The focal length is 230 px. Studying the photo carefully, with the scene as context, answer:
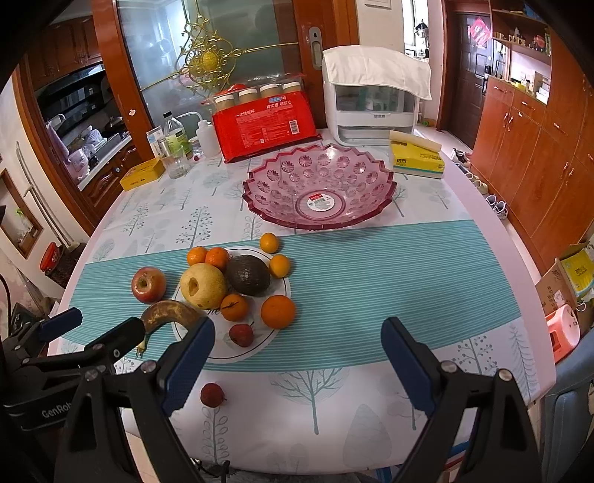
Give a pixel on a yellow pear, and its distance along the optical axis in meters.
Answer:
(202,285), 0.289 meters

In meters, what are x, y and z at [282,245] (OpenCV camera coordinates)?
(-0.026, -0.018, 0.390)

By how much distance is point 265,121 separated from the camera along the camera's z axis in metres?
0.554

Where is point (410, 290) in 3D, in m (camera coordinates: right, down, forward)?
(0.169, 0.052, 0.307)

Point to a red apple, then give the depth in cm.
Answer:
(149, 284), 31.3 cm

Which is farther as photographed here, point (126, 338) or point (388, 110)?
point (388, 110)

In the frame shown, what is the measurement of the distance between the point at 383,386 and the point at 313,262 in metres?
0.214

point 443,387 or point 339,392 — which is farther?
point 339,392

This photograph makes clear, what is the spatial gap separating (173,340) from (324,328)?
0.764 feet

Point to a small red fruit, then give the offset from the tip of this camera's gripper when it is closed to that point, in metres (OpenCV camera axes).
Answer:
[241, 334], offset (-0.072, 0.064, 0.141)

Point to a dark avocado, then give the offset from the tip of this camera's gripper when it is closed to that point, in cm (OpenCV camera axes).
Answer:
(248, 275), offset (-6.9, -0.9, 17.7)

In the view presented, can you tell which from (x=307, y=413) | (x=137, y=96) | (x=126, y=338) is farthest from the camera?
(x=137, y=96)

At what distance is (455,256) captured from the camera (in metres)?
0.329

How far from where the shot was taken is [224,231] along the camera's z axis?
0.429 m

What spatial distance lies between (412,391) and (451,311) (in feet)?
0.880

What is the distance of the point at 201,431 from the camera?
21.1cm

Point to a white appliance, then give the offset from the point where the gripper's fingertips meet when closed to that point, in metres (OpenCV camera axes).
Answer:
(371, 97), offset (0.197, -0.461, 0.347)

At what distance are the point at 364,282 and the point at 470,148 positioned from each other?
3066mm

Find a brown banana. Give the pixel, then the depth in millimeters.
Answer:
(169,314), 299 millimeters

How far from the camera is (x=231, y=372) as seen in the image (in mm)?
265

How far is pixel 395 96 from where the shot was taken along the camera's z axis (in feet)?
1.522

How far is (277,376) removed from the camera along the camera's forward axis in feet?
0.843

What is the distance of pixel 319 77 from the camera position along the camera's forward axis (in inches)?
22.49
